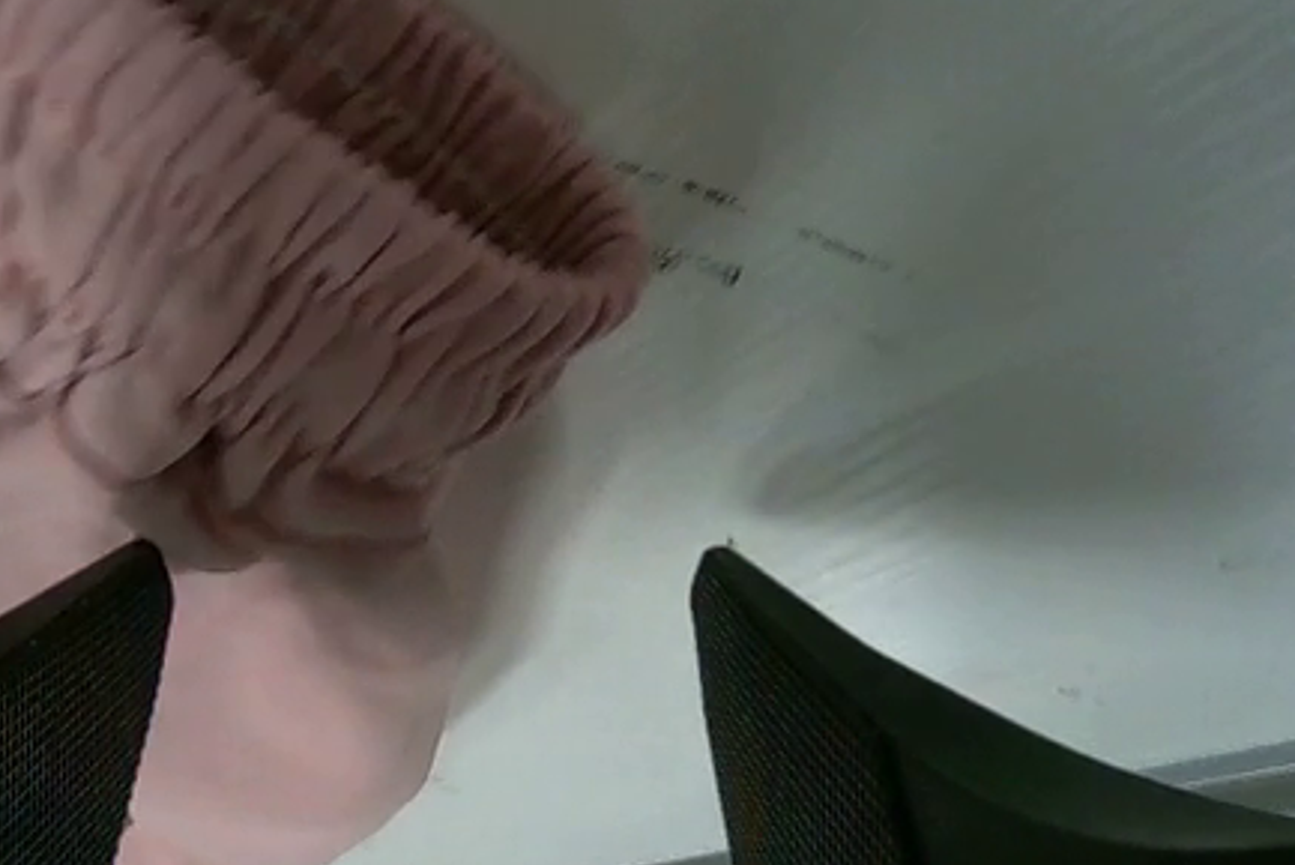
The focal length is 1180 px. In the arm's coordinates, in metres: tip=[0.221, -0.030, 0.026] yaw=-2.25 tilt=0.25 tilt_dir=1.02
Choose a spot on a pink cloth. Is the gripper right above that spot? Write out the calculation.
Pink cloth: pixel (28, 208)
Where the gripper would land: (426, 567)
Offset right in the picture ≈ -0.032 m
Offset up in the picture ≈ 0.060 m
Picture right, in the arm's axes = (cos(yaw), sin(yaw)) = (cos(-2.25), sin(-2.25)) = (-0.628, -0.778)
Picture up, in the arm's axes = (-sin(yaw), cos(yaw)) = (0.778, -0.628)
Move = offset right * picture right + offset up * picture up = -0.032 * (-0.628, -0.778) + 0.060 * (0.778, -0.628) = (0.067, -0.013) m
New position = tip + move = (0.221, -0.030) + (0.067, -0.013) = (0.288, -0.043) m
Length of the move = sqrt(0.067^2 + (-0.013)^2) = 0.068 m
Lined up (within 0.02 m)? 0.068 >= 0.02, so no
